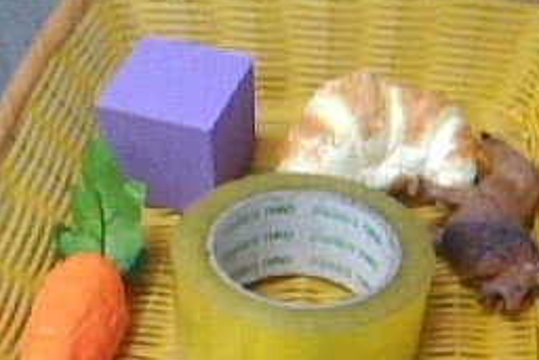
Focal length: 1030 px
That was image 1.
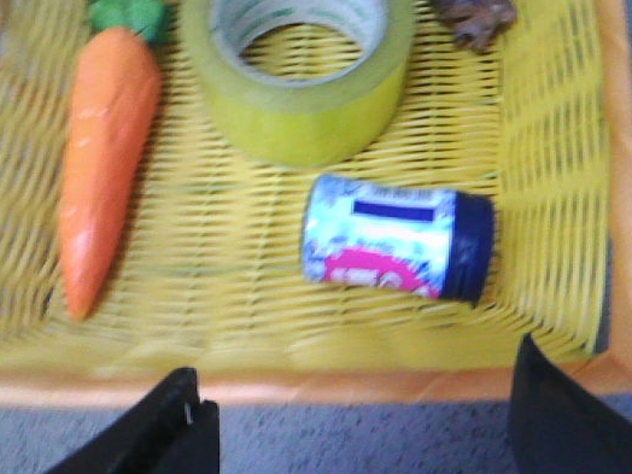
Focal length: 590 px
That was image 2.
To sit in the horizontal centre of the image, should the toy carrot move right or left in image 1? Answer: right
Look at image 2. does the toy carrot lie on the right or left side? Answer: left
